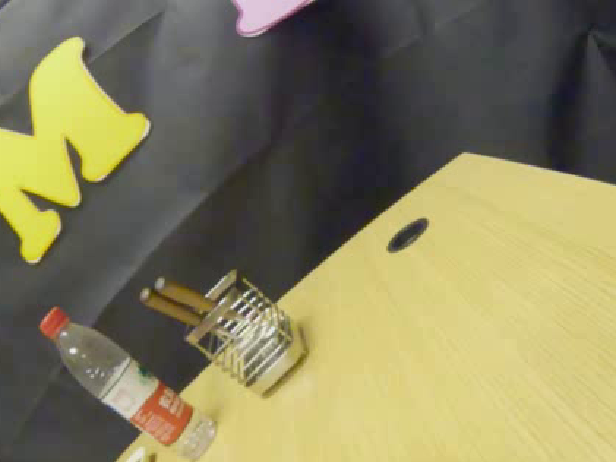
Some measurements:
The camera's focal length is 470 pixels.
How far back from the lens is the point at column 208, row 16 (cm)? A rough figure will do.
about 75 cm

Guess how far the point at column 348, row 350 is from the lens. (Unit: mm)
about 414 mm

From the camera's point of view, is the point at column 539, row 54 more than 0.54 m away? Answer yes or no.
yes

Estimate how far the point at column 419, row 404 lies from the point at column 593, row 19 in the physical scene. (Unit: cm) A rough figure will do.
about 77 cm

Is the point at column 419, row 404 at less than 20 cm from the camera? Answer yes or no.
no

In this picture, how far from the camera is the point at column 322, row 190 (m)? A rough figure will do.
about 0.82 m

